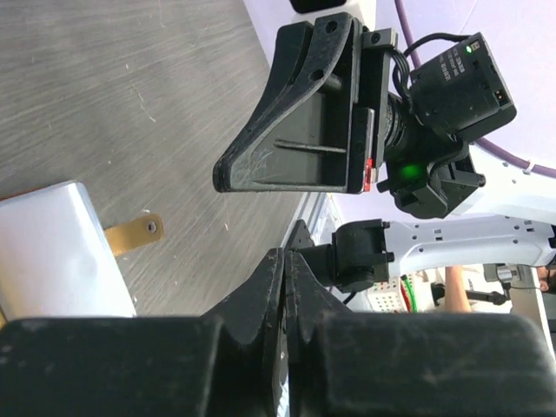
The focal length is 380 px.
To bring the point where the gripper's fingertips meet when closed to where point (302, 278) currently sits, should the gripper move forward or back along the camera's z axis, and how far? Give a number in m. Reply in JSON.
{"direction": "back", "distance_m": 0.043}

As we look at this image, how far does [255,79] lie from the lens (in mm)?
613

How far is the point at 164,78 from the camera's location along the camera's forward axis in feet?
1.304

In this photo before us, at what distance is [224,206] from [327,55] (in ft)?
0.903

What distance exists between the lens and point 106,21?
340 mm

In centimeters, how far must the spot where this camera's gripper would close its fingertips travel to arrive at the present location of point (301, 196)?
53.6

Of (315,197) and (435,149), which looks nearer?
(435,149)

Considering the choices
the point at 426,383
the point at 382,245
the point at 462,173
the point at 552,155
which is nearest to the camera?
the point at 426,383

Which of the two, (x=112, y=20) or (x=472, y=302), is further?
(x=472, y=302)

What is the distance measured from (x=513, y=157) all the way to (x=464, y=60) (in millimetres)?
151

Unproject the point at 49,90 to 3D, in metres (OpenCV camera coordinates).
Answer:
(-0.164, -0.085, 0.274)

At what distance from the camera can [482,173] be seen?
0.332m

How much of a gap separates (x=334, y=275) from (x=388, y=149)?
0.268 m

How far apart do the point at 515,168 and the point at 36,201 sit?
39.5 centimetres

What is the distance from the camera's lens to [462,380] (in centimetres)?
3.0

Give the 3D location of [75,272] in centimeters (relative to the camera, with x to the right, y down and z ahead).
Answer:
(-13.5, 4.3, 25.2)

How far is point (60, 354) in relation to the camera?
3.2cm

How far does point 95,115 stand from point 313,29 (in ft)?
0.625

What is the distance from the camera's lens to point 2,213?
22.6cm

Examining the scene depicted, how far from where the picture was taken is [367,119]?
0.207 meters

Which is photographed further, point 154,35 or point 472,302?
point 472,302

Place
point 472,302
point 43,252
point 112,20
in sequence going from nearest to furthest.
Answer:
point 43,252, point 112,20, point 472,302

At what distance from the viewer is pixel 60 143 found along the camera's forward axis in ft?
0.891

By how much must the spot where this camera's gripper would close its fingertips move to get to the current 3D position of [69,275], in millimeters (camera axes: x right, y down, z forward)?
(-138, 26, 99)

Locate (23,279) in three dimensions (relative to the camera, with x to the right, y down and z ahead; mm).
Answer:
(-152, 42, 227)

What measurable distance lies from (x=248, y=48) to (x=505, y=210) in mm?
458

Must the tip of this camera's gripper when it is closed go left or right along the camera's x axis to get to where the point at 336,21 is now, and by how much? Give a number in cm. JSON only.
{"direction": "right", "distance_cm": 3.1}
